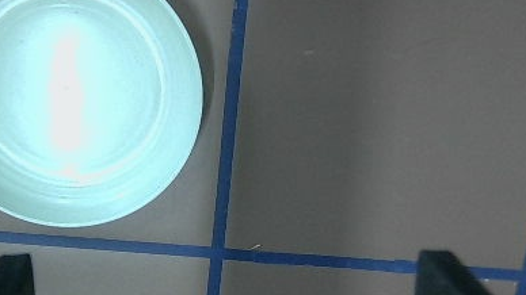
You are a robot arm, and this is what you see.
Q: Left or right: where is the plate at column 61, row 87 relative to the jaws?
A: left
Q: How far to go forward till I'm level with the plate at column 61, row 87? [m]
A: 0.296
